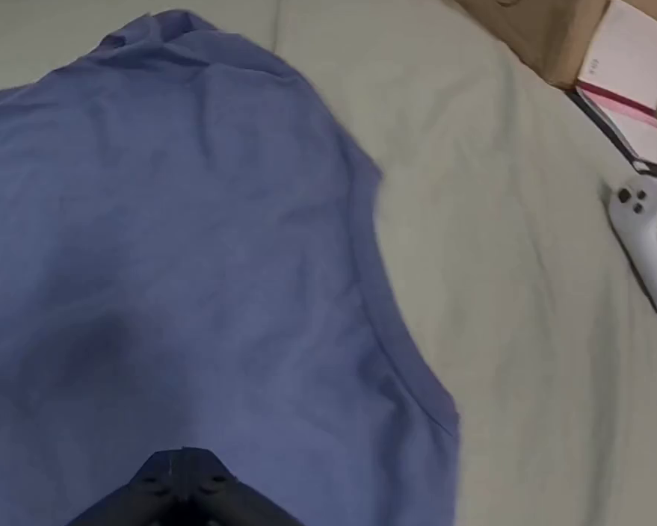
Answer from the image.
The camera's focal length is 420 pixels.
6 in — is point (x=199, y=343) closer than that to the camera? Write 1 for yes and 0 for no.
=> 0
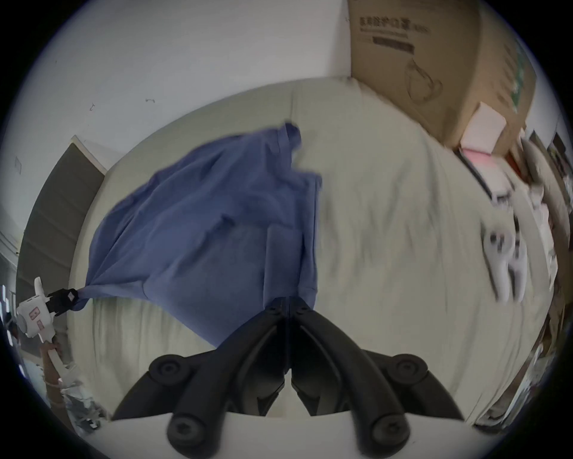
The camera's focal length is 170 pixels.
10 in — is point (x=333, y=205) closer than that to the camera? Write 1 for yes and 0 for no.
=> 1
